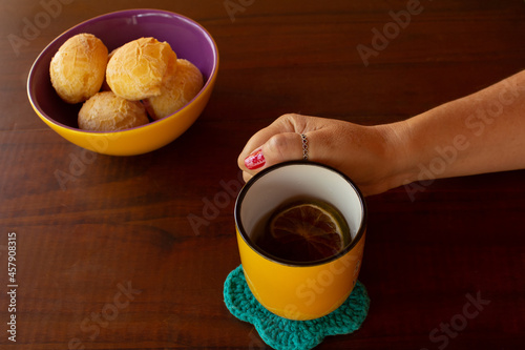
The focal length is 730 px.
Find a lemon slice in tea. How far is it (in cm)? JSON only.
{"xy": [307, 232], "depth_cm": 48.3}
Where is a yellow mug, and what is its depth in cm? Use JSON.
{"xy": [288, 274], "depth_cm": 43.9}
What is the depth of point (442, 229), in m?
0.536
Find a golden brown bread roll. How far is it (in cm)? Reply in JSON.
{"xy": [140, 68], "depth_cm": 55.4}
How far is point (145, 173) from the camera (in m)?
0.584
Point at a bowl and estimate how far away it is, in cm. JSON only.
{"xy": [113, 39], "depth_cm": 64.2}
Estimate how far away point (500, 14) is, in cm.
70.2
